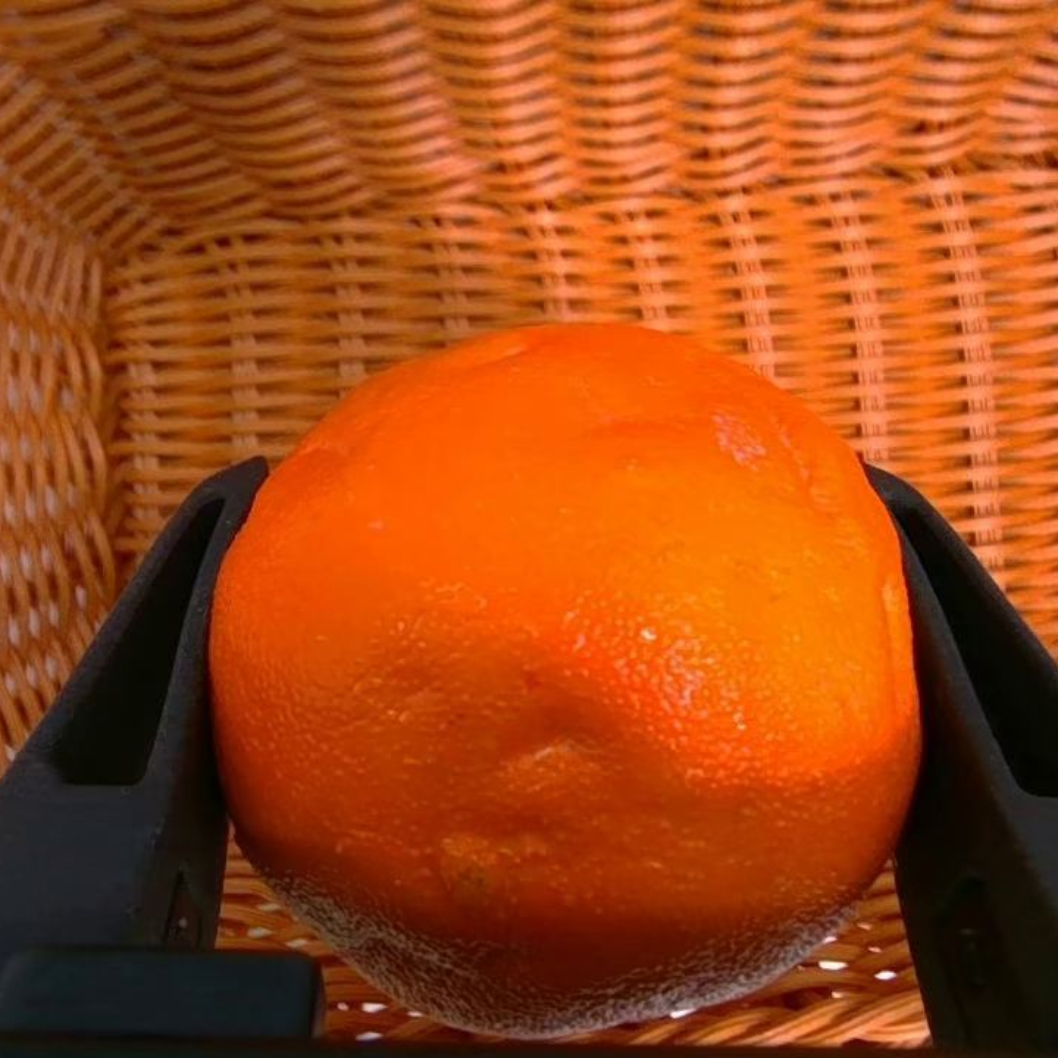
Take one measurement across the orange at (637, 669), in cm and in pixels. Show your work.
Actual size: about 6.4 cm
Edge pixels: (215, 723), (909, 636)
Size in pixels = sqrt((909 - 215)^2 + (723 - 636)^2) = 699 px
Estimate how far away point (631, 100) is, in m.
0.19
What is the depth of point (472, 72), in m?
0.18
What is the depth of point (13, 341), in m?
0.20
